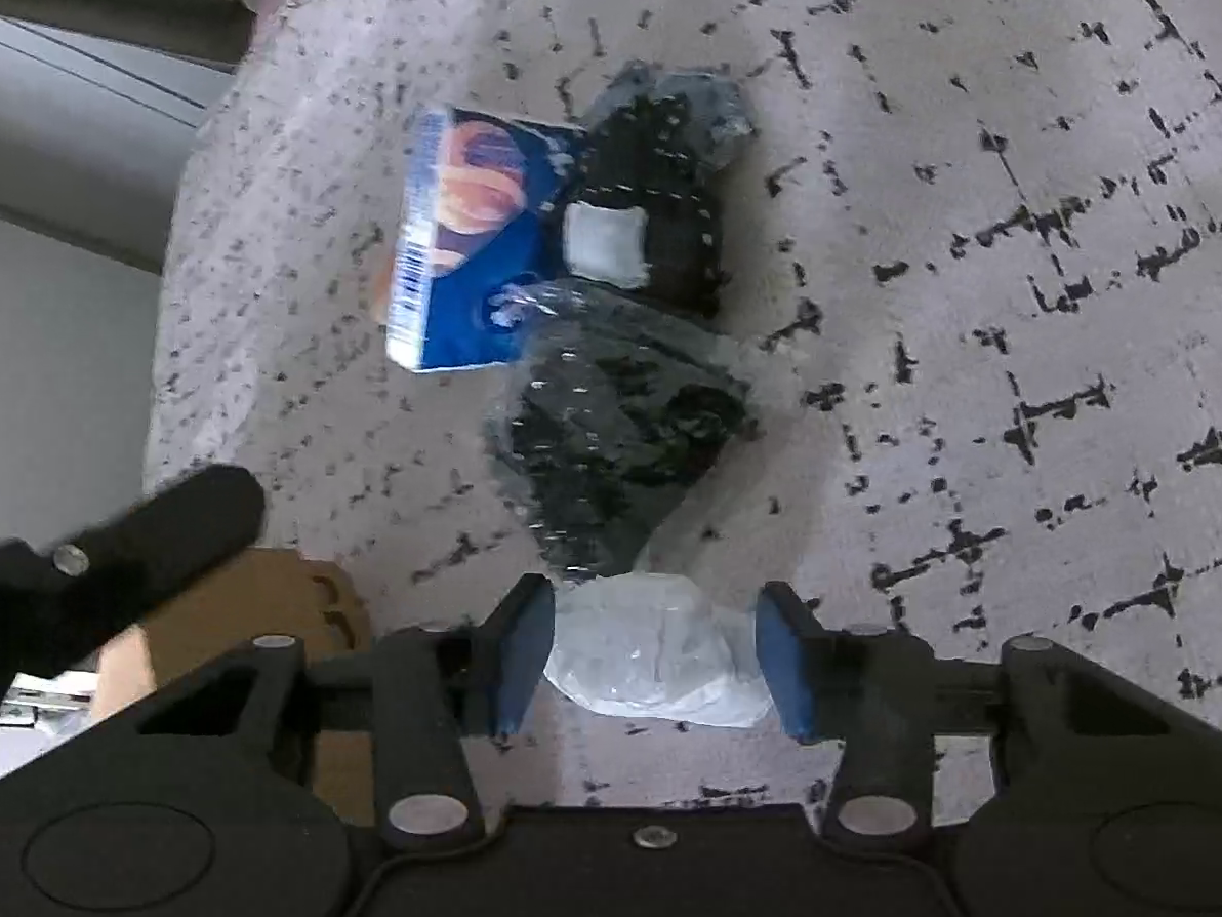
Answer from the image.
Question: Could you tell me how long the blue-and-white pack is in the real world? Reply in plain English.
Answer: It comes to about 70 millimeters.

Question: How far does the camera sit from the blue-and-white pack? Reply in plain English.
Answer: It's about 191 millimeters away.

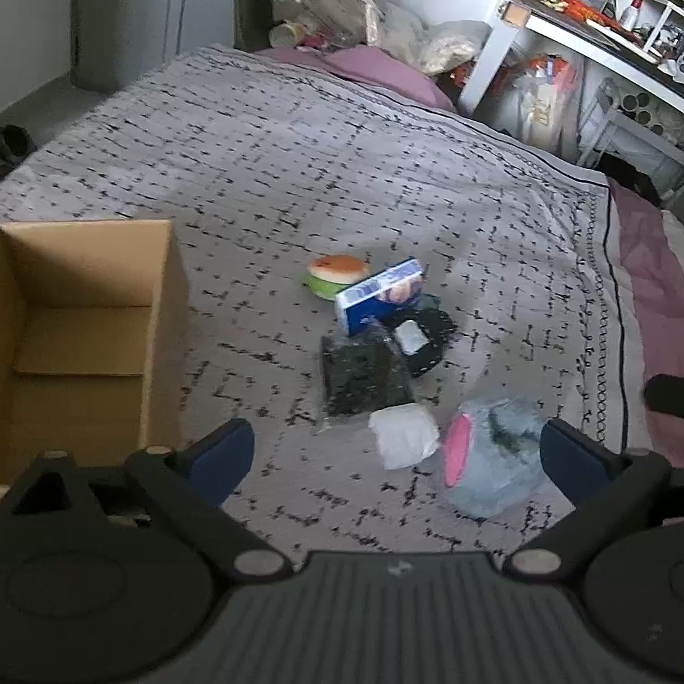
Question: Could you tell me how long the box at [390, 290] is in the real world? Reply in plain English.
Answer: It comes to about 75 millimeters.

Question: How far does the camera sit from the patterned bedspread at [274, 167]? Reply in plain English.
Answer: It's about 534 millimeters away.

